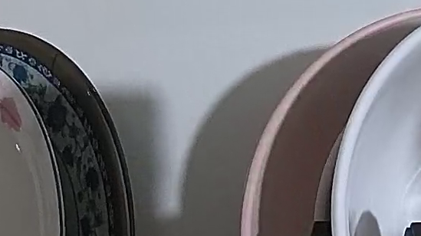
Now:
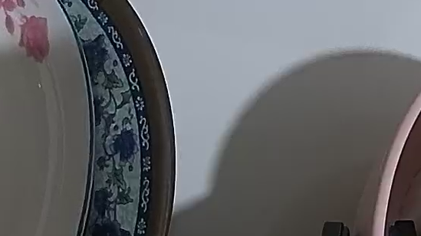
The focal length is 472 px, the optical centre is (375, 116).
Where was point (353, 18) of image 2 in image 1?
[277, 13]
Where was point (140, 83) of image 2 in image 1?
[92, 127]
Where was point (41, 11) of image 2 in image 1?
[8, 92]
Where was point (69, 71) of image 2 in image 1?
[35, 135]
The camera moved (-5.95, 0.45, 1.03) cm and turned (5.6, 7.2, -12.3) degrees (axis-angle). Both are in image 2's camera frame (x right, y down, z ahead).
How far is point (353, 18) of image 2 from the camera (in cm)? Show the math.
Same point in image 1: (277, 13)
Lens distortion: small
With the camera's turn undone = (277, 13) rotated by (-5.6, -7.2, 12.3) degrees = (236, 33)
Parallax in x = 236 - 353 = -117 px
Pixels from centre = 236 - 375 = -139 px
Depth = (focal length × move right - pixels from centre × move ahead) / parallax = (472 × (-5.95) - (-139) × 1.03) / (-117) = (-2808.4 - (-143.17)) / (-117) = -2665.23 / (-117) = 22.8 cm
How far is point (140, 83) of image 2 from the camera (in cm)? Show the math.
Same point in image 1: (92, 127)
Lens distortion: too large to triangulate
Depth ≈ 14.9 cm
